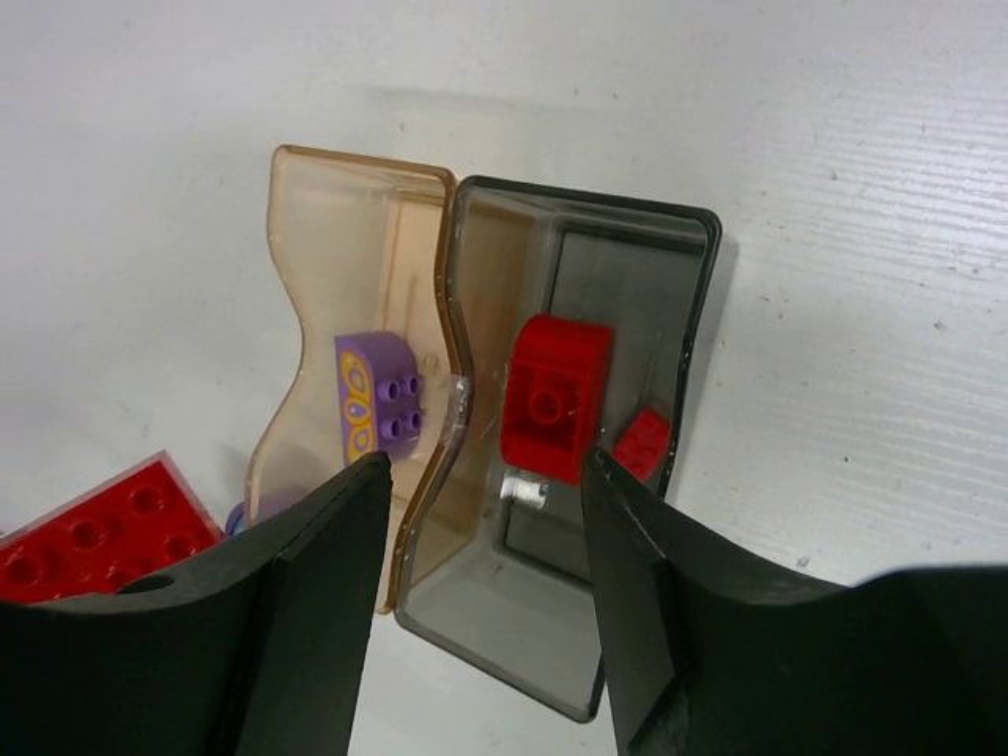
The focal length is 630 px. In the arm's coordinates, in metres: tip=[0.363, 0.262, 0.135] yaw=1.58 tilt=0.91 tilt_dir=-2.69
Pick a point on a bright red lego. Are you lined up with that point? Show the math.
Bright red lego: at (134, 526)
Going straight down, the gripper lands at: (623, 411)
Gap right in the image ≈ -0.094 m
Gap up in the image ≈ -0.020 m
Image right, in the arm's axes = (cos(yaw), sin(yaw)) = (cos(1.58), sin(1.58)) = (-0.009, 1.000)
Image up, in the arm's axes = (-sin(yaw), cos(yaw)) = (-1.000, -0.009)
Move = gap right * image right + gap up * image up = -0.094 * (-0.009, 1.000) + (-0.020) * (-1.000, -0.009) = (0.021, -0.094) m
Goal = tip + move = (0.363, 0.262) + (0.021, -0.094) = (0.384, 0.168) m
Length of the move = sqrt(0.021^2 + (-0.094)^2) = 0.096 m
Lined up (within 0.02 m)? 0.096 >= 0.02, so no
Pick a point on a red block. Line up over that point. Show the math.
Red block: at (641, 448)
Going straight down, the gripper lands at: (623, 411)
Gap right in the image ≈ 0.010 m
Gap up in the image ≈ -0.011 m
Image right, in the arm's axes = (cos(yaw), sin(yaw)) = (cos(1.58), sin(1.58)) = (-0.009, 1.000)
Image up, in the arm's axes = (-sin(yaw), cos(yaw)) = (-1.000, -0.009)
Move = gap right * image right + gap up * image up = 0.010 * (-0.009, 1.000) + (-0.011) * (-1.000, -0.009) = (0.011, 0.010) m
Goal = tip + move = (0.363, 0.262) + (0.011, 0.010) = (0.374, 0.272) m
Length of the move = sqrt(0.011^2 + 0.010^2) = 0.015 m
Lined up already (within 0.02 m)? 0.015 < 0.02, so yes
